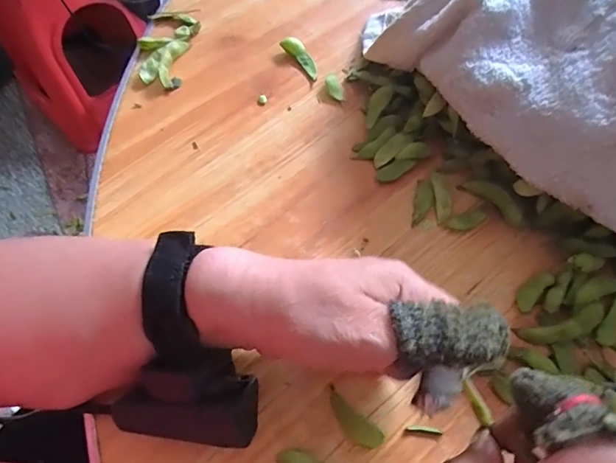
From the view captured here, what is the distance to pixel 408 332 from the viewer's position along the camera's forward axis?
182 millimetres

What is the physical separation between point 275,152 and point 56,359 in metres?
0.199

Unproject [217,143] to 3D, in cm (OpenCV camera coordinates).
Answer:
(-7.2, -7.0, 35.1)

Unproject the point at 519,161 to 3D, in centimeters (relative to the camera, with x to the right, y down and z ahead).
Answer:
(12.4, -4.1, 26.0)

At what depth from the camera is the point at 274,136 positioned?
0.348 meters

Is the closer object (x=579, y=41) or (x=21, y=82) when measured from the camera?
(x=579, y=41)

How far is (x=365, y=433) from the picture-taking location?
250 millimetres

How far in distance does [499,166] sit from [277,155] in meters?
0.160

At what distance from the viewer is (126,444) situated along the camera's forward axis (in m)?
0.254

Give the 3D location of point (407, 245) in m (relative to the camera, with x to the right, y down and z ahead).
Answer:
(0.067, 0.009, 0.301)

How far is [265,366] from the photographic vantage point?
270 millimetres

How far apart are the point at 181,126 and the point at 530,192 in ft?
0.861

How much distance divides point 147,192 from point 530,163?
0.259 meters

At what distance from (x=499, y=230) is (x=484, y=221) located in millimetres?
11

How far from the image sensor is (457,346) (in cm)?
18.0

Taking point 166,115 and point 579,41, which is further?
point 166,115

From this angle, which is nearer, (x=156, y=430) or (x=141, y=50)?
(x=156, y=430)

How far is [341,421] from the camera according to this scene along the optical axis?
256 mm

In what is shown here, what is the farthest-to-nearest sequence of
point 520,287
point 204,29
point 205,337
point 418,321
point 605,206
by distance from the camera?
point 204,29, point 520,287, point 605,206, point 205,337, point 418,321

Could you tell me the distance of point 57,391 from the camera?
24.2 centimetres

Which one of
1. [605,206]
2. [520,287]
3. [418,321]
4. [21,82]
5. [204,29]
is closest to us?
[418,321]

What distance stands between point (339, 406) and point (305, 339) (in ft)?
0.292

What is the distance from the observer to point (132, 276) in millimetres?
224
